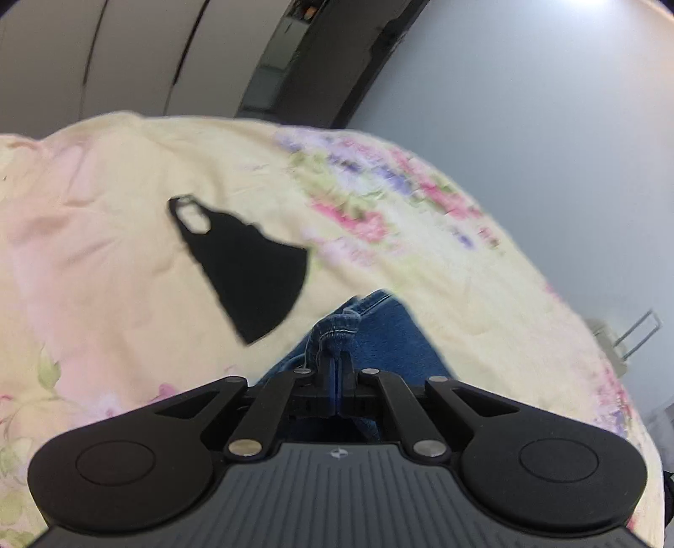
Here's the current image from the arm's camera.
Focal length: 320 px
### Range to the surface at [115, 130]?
0.253 m

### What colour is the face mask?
The face mask is black.

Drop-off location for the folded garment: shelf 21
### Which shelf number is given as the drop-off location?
Shelf 21

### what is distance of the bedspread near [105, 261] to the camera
0.184 m

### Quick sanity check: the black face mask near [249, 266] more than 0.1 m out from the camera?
yes

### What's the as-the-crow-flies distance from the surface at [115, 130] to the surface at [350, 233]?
0.315 m

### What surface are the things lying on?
A bed with a floral cover

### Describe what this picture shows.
A gripper holds a piece of blue denim cloth over a flower-patterned bedspread, with a black face mask lying nearby.

